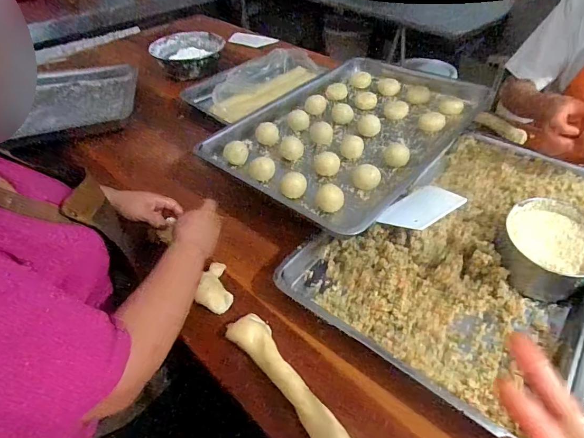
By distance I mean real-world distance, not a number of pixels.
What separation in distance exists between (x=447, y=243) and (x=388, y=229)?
0.313ft

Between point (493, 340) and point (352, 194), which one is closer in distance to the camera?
point (493, 340)

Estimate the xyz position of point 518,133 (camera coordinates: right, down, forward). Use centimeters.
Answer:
(50.7, -19.2, 86.3)

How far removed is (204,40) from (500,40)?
1.22 meters

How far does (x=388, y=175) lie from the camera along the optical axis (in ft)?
2.47

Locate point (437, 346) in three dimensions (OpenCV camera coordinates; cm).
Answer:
(19.6, 17.2, 52.2)

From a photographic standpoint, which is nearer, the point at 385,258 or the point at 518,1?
the point at 385,258

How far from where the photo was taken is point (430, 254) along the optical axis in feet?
2.02

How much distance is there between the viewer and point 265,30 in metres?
2.01

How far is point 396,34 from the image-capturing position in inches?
69.92

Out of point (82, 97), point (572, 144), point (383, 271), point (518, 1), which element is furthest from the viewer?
point (518, 1)

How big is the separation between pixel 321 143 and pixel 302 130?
0.227 ft

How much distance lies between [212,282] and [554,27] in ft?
2.90

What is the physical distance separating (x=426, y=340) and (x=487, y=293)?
136mm

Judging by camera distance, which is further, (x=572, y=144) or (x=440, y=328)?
(x=572, y=144)

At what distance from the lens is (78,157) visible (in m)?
0.78

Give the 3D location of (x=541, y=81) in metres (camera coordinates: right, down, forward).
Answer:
(0.564, -0.309, 0.872)

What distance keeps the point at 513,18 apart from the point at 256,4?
116.8cm

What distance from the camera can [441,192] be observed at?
2.235ft

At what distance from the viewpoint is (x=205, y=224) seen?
56.6 centimetres

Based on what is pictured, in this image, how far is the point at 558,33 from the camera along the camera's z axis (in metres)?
0.82

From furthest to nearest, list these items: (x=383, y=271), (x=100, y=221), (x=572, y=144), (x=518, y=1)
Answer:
(x=518, y=1) > (x=572, y=144) > (x=383, y=271) > (x=100, y=221)

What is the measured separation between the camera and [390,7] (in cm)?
173.5
